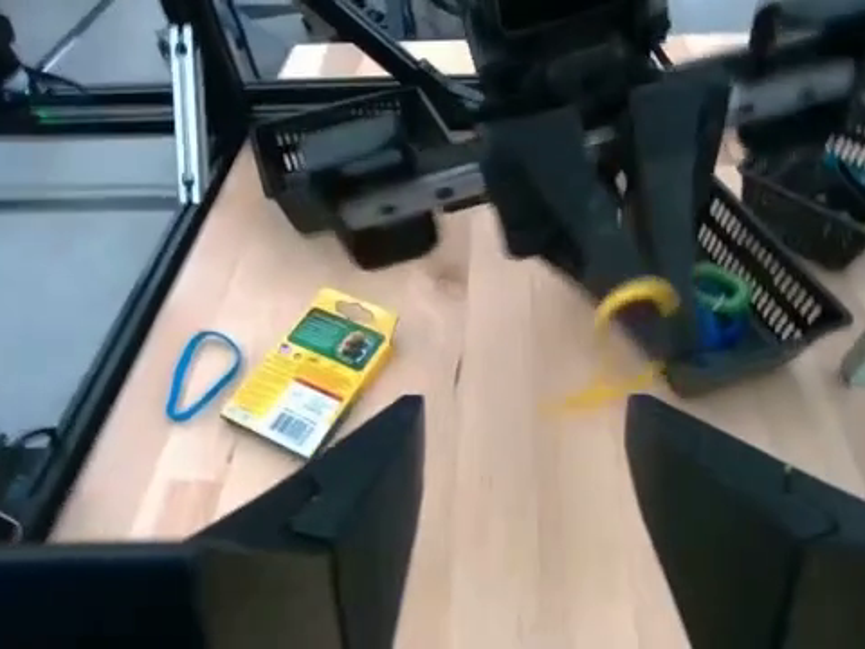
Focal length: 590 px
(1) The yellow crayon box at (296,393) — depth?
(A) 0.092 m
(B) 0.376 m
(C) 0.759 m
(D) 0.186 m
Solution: B
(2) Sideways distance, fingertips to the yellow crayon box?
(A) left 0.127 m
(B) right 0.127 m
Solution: A
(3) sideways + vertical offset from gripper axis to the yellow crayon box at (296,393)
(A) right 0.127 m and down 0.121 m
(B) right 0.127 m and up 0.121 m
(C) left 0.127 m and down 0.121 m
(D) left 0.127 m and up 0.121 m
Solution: C
